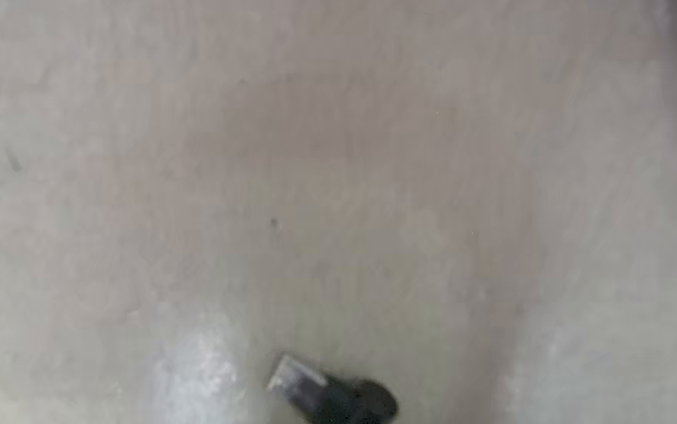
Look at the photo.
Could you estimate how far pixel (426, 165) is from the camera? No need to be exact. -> 0.08 metres.
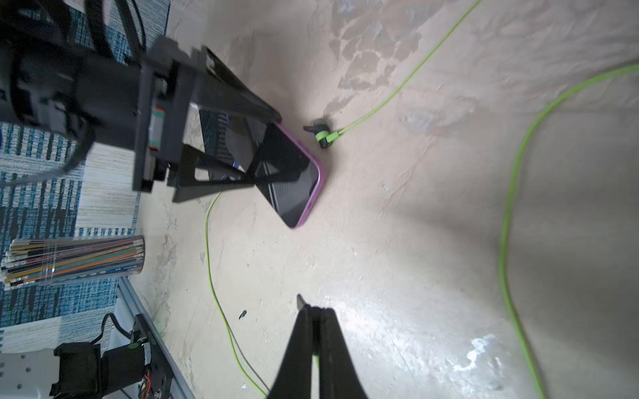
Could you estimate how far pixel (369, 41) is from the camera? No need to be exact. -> 0.19 metres.
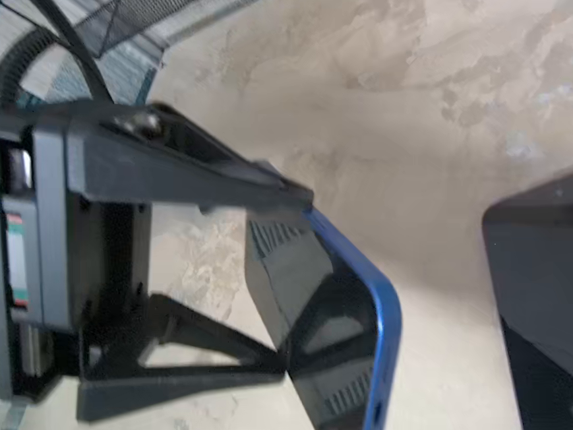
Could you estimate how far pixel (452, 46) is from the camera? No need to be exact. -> 0.32 metres.
